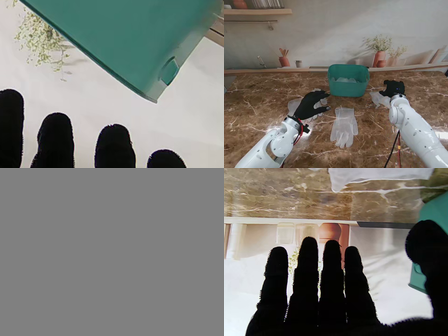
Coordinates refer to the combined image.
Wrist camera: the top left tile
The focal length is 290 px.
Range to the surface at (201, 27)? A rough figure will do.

36 centimetres

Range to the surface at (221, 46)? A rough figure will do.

62 centimetres

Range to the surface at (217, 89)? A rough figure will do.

60 centimetres

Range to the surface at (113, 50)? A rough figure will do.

30 centimetres

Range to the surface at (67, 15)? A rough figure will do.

32 centimetres

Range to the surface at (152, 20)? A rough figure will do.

31 centimetres

